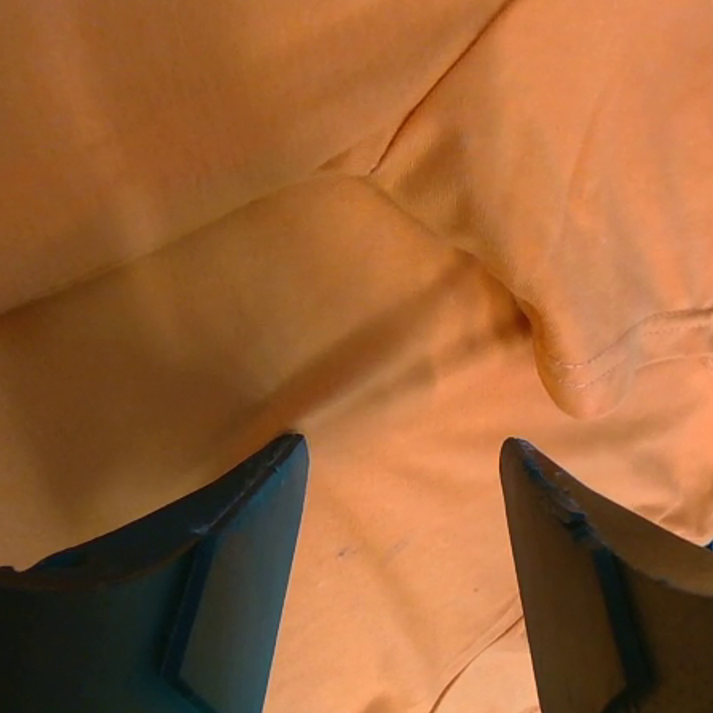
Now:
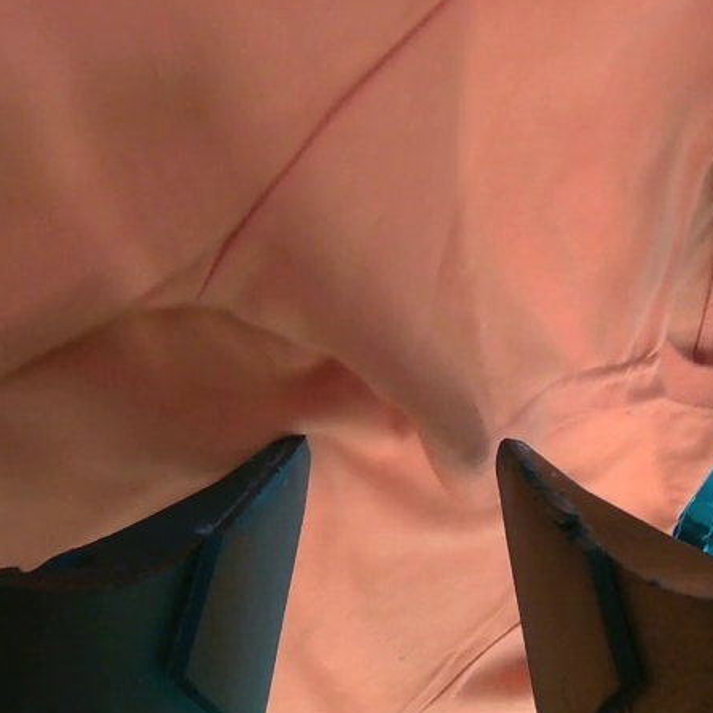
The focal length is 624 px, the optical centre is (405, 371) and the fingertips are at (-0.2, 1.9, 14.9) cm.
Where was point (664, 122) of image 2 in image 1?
out of view
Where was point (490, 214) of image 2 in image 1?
[616, 136]
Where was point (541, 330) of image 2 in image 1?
[643, 261]
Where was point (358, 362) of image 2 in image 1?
[494, 261]
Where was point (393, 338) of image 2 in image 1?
[527, 243]
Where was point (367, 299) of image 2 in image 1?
[512, 200]
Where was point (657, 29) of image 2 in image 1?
out of view
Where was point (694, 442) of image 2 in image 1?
out of view
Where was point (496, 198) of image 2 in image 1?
[623, 120]
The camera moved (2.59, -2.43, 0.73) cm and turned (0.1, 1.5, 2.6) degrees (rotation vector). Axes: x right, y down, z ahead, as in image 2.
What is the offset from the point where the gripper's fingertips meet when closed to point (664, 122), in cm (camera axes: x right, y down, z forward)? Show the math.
Match in image 1: out of view, so can't triangulate
Depth by eye ≈ 17.8 cm
Right of the camera = (x - centre x) · depth / focal length = (664 - 405) · 17.8 / 624 = 7.4 cm
Down from the camera = (y - centre y) · depth / focal length = (122 - 371) · 17.8 / 624 = -7.1 cm
From the fingertips = (right, down, depth) - fingertips = (7.4, -7.1, 17.8) - (-0.2, 1.9, 14.9) = (7.6, -9.0, 2.9) cm
Is that point where the fingertips would close? no
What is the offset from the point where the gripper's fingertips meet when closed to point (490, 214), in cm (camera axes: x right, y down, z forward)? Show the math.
Match in image 1: (616, 136)
Lens distortion: small
Corrected for the turn = (616, 136) rotated by (-0.1, -1.5, -2.6) degrees = (587, 130)
Parallax in x = 587 - 490 = 97 px
Pixels from centre = 587 - 405 = 182 px
Depth = (focal length · move right - pixels from centre · move ahead) / parallax = (624 · 2.59 - 182 · 0.73) / 97 = (1616.16 - 132.86) / 97 = 1483.3 / 97 = 15.3 cm
Right of the camera = (x - centre x) · depth / focal length = (490 - 405) · 15.3 / 624 = 2.1 cm
Down from the camera = (y - centre y) · depth / focal length = (214 - 371) · 15.3 / 624 = -3.8 cm
From the fingertips = (right, down, depth) - fingertips = (2.1, -3.8, 15.3) - (-0.2, 1.9, 14.9) = (2.3, -5.7, 0.4) cm
Is that point where the fingertips would close? no
